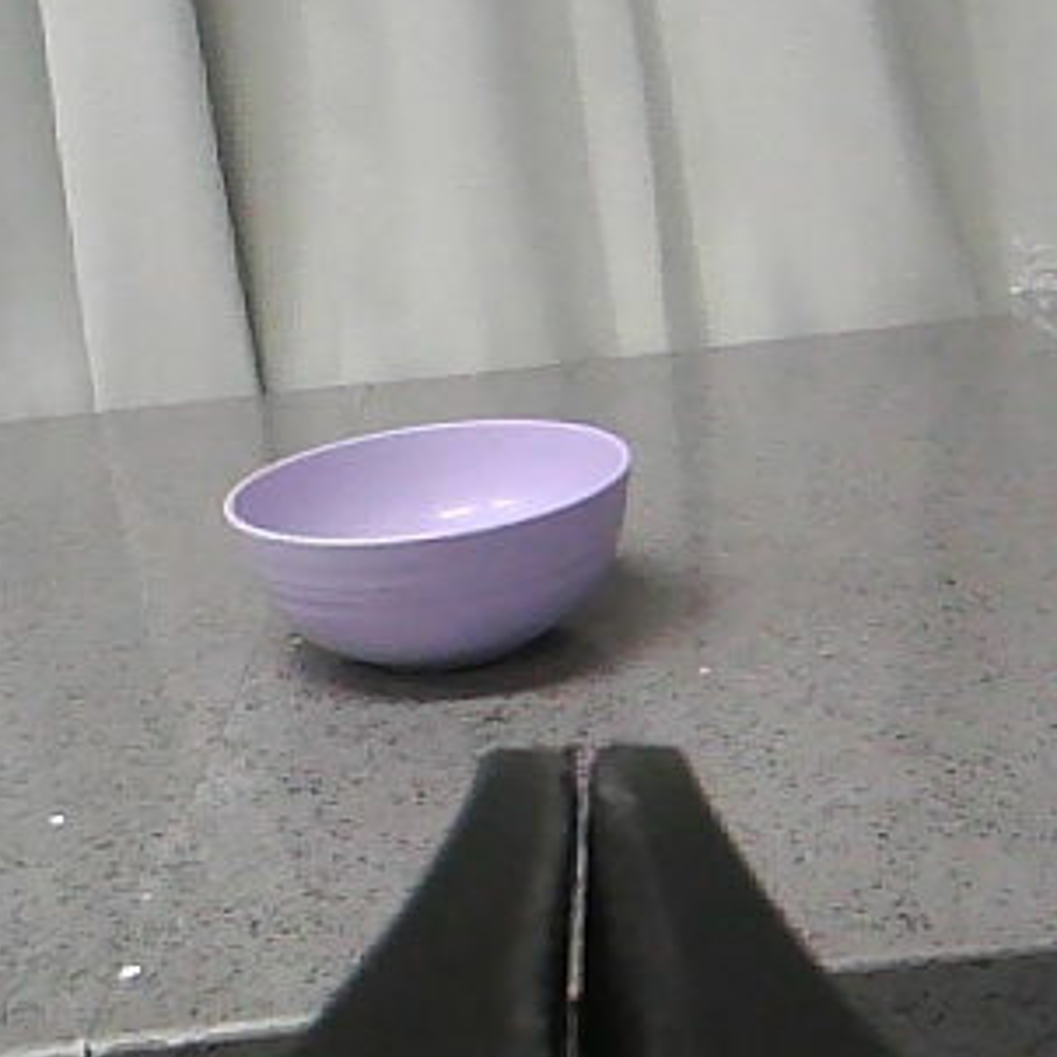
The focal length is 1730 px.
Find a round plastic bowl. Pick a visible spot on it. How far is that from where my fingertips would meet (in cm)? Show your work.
Where the fingertips would meet: at (587, 874), depth ≈ 12.0 cm
Round plastic bowl: at (421, 547), depth ≈ 50.7 cm
Forward = object depth − fingertip depth = 50.7 − 12.0 = 38.7 cm
Right of the fingertips ≈ -4.8 cm
Down from the fingertips ≈ 0.1 cm
Total distance = √(forward² + right² + down²) = √(38.7² + (-4.8)² + 0.1²) = 39.0 cm
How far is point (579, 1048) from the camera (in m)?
0.111
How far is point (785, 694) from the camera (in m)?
0.516
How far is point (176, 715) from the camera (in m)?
0.551
